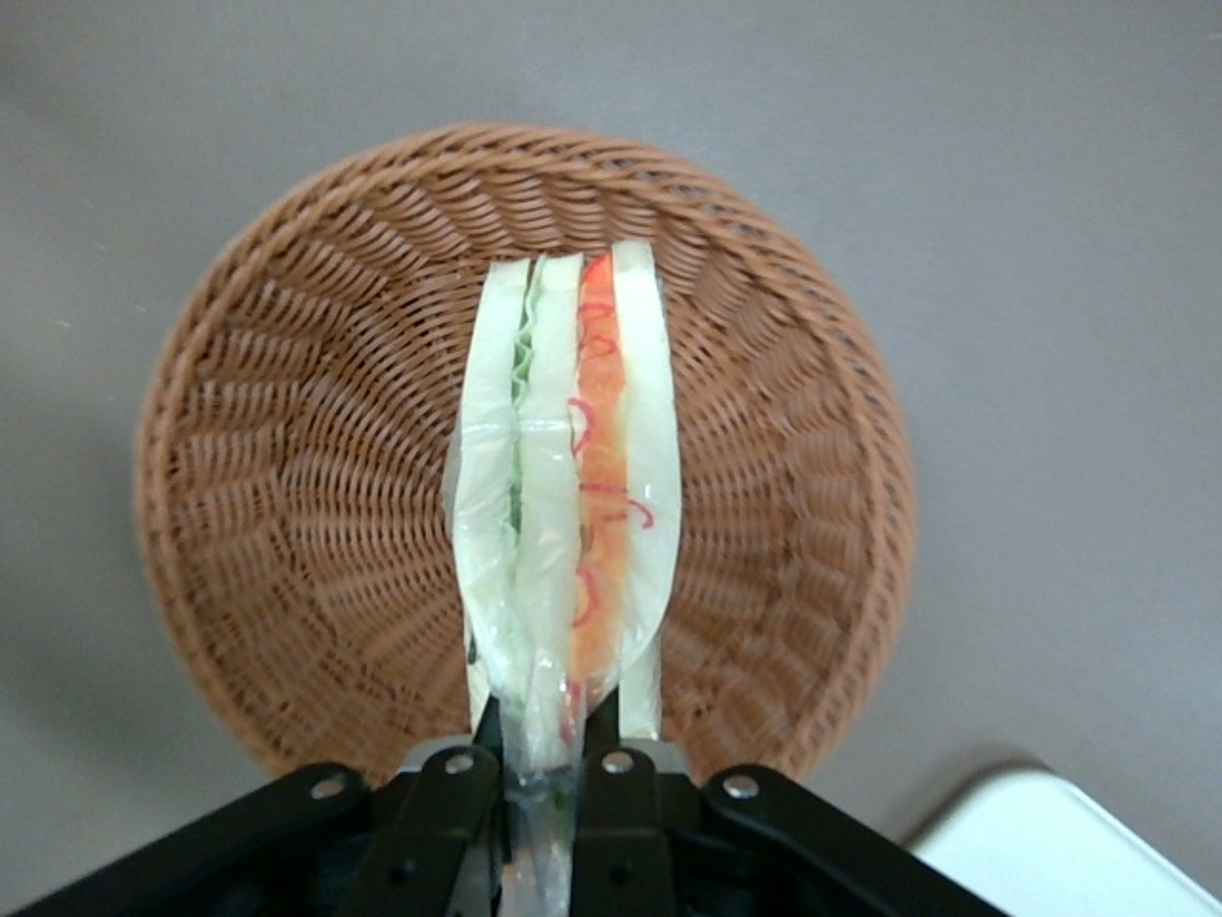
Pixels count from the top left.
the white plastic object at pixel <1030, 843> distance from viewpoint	35.5 centimetres
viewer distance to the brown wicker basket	31.7 centimetres
